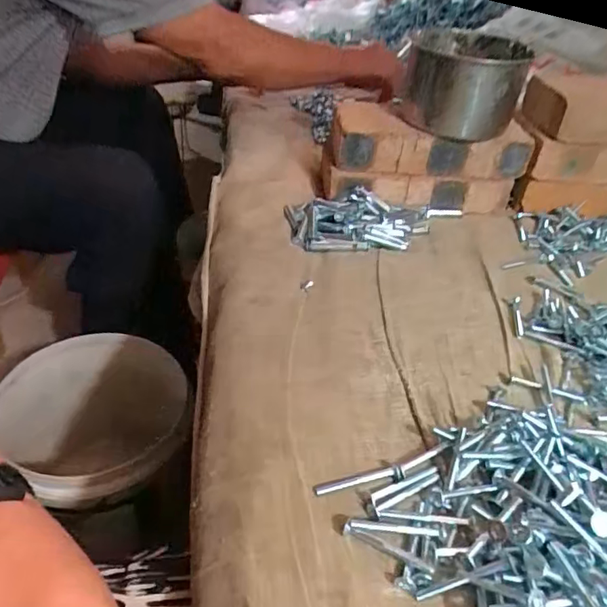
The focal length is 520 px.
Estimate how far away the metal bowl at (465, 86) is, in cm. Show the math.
Opposite edges: (407, 57), (524, 83)
Actual span ≈ 13.9 cm
Span in the image = √((524 - 407)² + (83 - 57)²) = 120 px
Depth = focal length × actual span / span in the image = 520 × 13.9 / 120 = 60.2 cm
